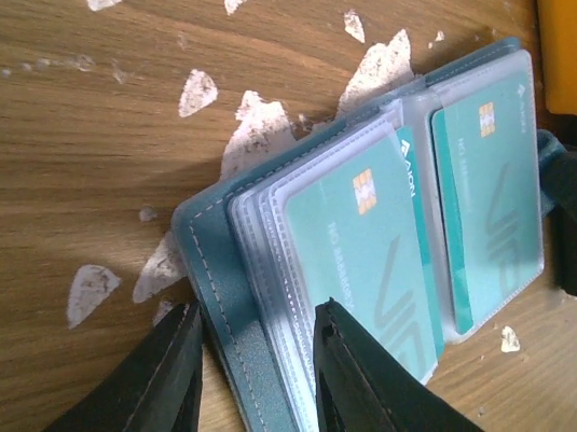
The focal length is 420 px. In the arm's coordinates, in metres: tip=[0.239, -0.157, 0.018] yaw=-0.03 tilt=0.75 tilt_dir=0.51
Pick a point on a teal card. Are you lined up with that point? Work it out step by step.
Teal card: pixel (484, 133)
Going straight down, the gripper lands at: (250, 325)
Offset right in the image: about 0.094 m
Offset up in the image: about 0.045 m
Image right, in the arm's axes = (cos(yaw), sin(yaw)) = (cos(-0.03), sin(-0.03)) = (1.000, -0.030)
Image up, in the arm's axes = (-sin(yaw), cos(yaw)) = (0.030, 1.000)
Move = offset right * image right + offset up * image up = 0.094 * (1.000, -0.030) + 0.045 * (0.030, 1.000) = (0.095, 0.042) m
New position = tip + move = (0.239, -0.157) + (0.095, 0.042) = (0.334, -0.115) m
Length of the move = sqrt(0.095^2 + 0.042^2) = 0.104 m
Lined up (within 0.02 m)? 0.104 >= 0.02, so no
